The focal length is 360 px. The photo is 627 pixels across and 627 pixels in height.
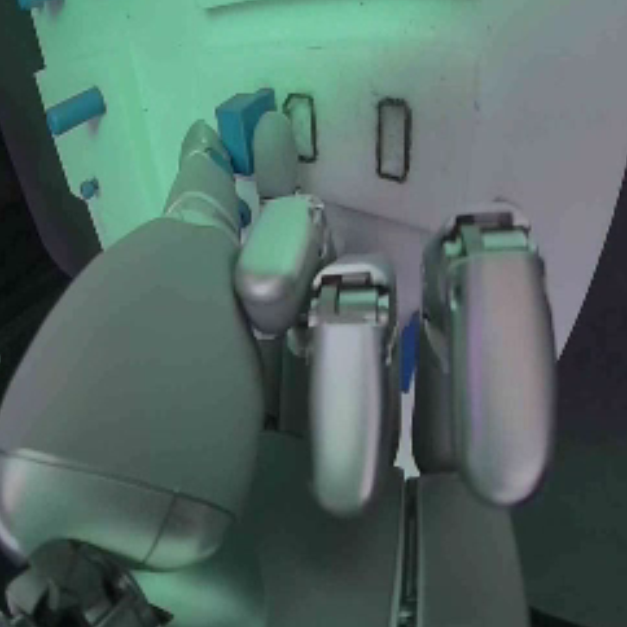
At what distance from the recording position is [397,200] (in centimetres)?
12.7

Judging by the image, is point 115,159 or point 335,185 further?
point 115,159

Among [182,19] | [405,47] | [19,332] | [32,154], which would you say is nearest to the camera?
[405,47]

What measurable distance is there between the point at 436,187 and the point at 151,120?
16.4cm

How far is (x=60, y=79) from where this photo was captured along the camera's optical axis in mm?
190

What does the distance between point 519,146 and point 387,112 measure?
45 mm

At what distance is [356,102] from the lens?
0.113 meters

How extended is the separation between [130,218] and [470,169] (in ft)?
0.737

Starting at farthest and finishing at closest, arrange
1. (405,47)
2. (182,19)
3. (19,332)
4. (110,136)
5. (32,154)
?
(19,332)
(32,154)
(110,136)
(182,19)
(405,47)

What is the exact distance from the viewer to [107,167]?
21.4cm

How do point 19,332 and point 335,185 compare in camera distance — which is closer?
point 335,185

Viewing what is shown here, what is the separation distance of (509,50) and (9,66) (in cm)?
48.7

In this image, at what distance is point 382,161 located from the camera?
0.398ft

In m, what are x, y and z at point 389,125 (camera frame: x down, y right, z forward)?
(-0.049, 0.028, 0.112)

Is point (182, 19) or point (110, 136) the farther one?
point (110, 136)

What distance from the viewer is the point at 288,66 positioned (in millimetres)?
116

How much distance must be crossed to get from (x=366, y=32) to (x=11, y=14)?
377 mm

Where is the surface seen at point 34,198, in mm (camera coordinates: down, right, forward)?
(-132, -433, 420)

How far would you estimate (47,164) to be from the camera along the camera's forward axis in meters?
0.322

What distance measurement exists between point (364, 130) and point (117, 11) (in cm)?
15.5

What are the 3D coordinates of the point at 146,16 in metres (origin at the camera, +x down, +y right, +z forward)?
(-0.123, -0.083, 0.139)

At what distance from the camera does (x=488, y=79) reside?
0.312 ft

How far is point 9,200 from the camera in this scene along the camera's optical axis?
2.482 feet
